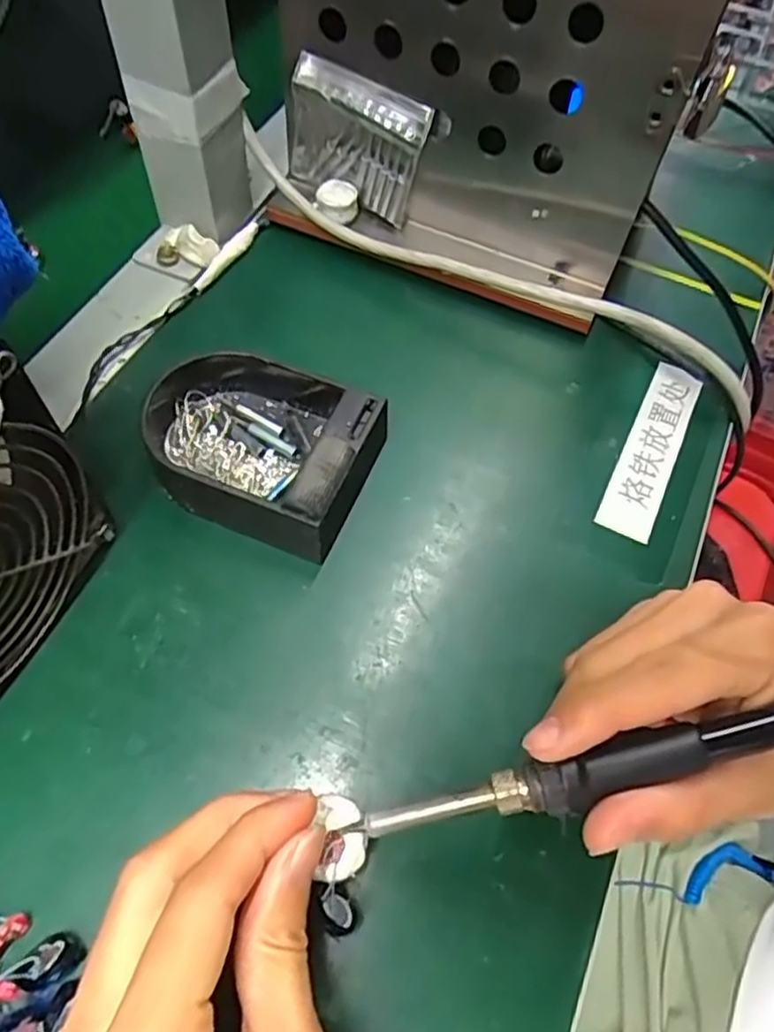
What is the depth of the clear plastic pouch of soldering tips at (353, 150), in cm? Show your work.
Opposite edges: (290, 91), (422, 152)
Actual size: about 7.9 cm
Size in pixels = sqrt((422 - 290)^2 + (152 - 91)^2) = 145 px
Focal length: about 690 px
Distance = focal length * actual size / size in pixels = 690 * 7.9 / 145 = 37.6 cm
